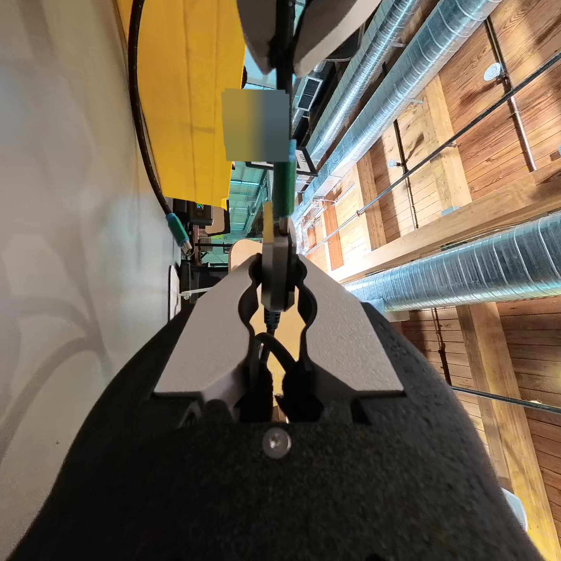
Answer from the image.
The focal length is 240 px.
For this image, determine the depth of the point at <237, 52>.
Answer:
220mm
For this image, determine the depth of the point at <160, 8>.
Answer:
193mm
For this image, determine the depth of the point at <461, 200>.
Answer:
2467mm
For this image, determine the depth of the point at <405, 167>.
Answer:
3329mm
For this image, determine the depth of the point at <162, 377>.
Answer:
67mm
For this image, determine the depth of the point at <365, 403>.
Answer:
61mm
